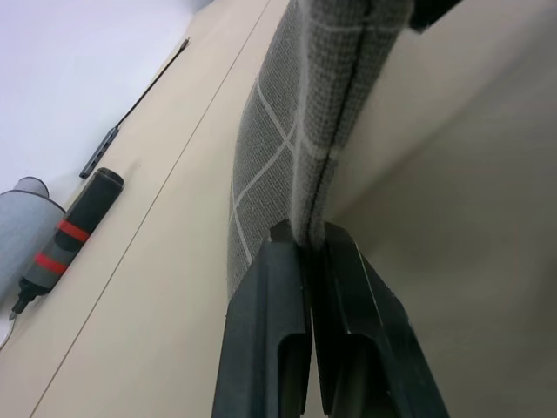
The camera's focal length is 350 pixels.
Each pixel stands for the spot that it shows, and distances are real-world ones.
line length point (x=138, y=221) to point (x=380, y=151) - 22.7cm.
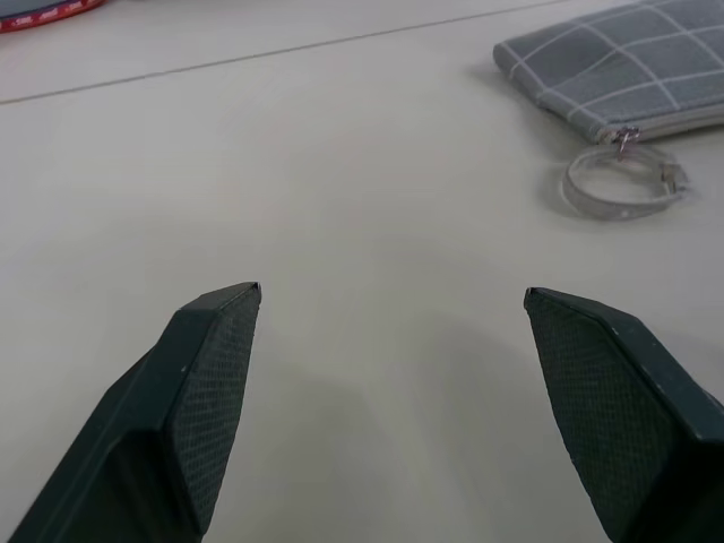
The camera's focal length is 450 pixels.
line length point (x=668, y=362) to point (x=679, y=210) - 13.9cm.
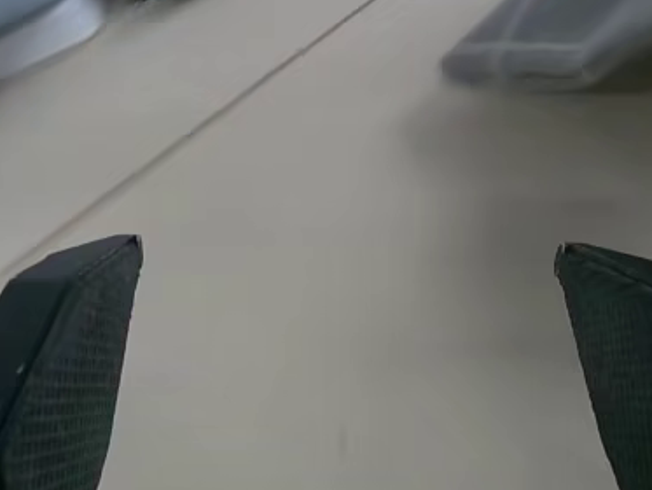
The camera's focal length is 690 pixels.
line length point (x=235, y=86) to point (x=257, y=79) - 1.2cm.
